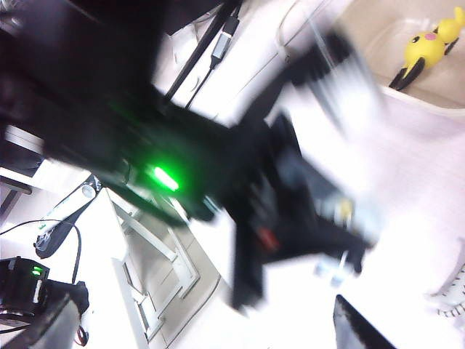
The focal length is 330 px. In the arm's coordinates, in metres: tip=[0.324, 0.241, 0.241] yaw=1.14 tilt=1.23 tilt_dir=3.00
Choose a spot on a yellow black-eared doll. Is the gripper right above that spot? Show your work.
Yellow black-eared doll: pixel (422, 49)
Going straight down, the gripper lands: below the image
Offset right in the image ≈ 0.077 m
Offset up in the image ≈ 0.226 m
Image right, in the arm's axes = (cos(yaw), sin(yaw)) = (cos(1.14), sin(1.14)) = (0.418, 0.909)
Image up, in the arm's axes = (-sin(yaw), cos(yaw)) = (-0.909, 0.418)
Move = offset right × image right + offset up × image up = 0.077 × (0.418, 0.909) + 0.226 × (-0.909, 0.418) = (-0.173, 0.164) m
Target = tip + move = (0.324, 0.241) + (-0.173, 0.164) = (0.151, 0.405) m
Length of the move = √((-0.173)² + 0.164²) = 0.238 m
Lined up (within 0.02 m)? 0.238 ≥ 0.02, so no
